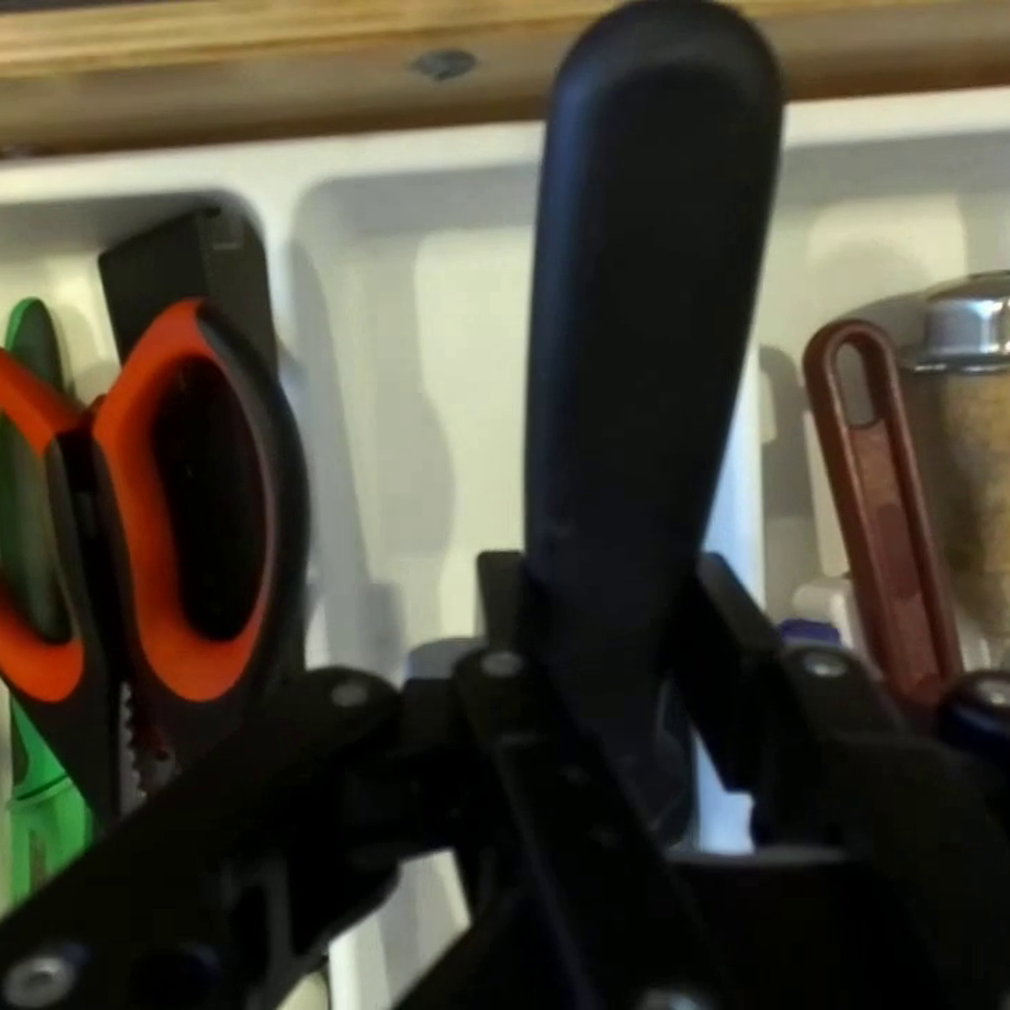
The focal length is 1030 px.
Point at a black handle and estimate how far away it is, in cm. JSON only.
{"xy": [664, 96], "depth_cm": 11.1}
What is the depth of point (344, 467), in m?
0.243
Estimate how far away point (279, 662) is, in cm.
21.0
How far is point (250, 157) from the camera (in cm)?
20.5
